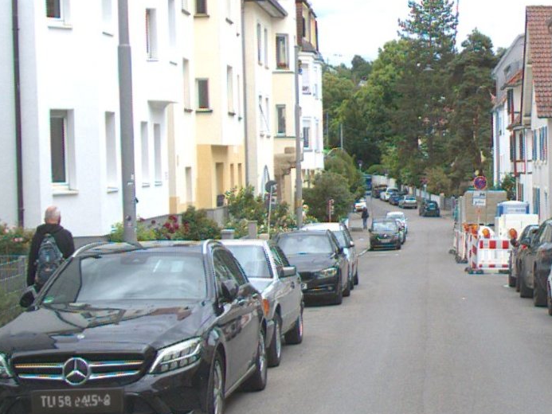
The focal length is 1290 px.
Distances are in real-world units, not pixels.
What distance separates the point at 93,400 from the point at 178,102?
2740 cm

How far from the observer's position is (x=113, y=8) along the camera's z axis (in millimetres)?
28421

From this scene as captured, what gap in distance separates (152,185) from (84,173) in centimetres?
839

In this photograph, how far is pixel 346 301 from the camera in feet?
86.5

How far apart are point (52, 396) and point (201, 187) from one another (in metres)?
36.7

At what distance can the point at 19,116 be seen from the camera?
25658 mm

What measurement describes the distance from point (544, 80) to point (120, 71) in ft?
122

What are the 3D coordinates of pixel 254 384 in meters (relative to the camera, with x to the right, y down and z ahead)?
(-0.20, 1.66, 12.71)

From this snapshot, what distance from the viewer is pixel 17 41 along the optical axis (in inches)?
1009

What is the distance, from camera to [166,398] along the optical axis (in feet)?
31.0

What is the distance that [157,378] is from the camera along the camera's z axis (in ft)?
31.2

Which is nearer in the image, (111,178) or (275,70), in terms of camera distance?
(111,178)

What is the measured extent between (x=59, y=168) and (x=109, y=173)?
2.52 meters

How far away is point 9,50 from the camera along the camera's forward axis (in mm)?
25642

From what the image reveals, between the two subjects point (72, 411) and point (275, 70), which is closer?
point (72, 411)

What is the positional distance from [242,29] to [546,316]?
33710mm

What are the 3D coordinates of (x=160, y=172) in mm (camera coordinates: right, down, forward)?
(-3175, -919, 36838)

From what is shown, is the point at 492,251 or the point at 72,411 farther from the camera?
the point at 492,251

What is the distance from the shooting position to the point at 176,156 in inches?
1667

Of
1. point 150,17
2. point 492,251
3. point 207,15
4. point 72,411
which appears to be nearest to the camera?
point 72,411

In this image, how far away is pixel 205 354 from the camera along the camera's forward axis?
983 cm

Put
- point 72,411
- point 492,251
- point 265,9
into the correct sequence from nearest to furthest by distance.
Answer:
point 72,411 → point 492,251 → point 265,9

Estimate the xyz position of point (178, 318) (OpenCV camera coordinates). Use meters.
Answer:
(-0.74, 0.82, 10.14)
